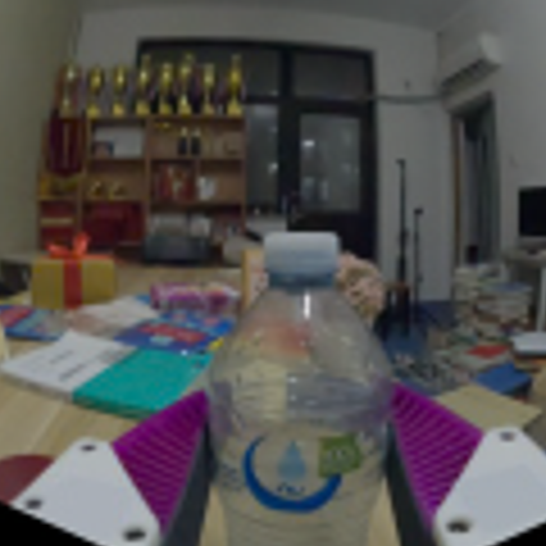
- Give me the difference in range between pixel (484, 247) and the cluttered wooden table near (15, 452), the first being farther. No need to be exact. Tell me briefly.
- About 3.2 meters.
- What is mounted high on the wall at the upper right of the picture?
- A white air conditioner
- Is it pixel (338, 484) or pixel (534, 420) that's farther from the camera? Tell me briefly.
- Pixel (534, 420) is further away.
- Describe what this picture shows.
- A gripper with purple fingers is around a clear plastic bottle in a cluttered room with papers on a table, a shelf topped with gold trophies and a dark-framed door in the background.
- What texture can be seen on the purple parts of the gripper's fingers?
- The purple parts are covered in a row of parallel ridges.
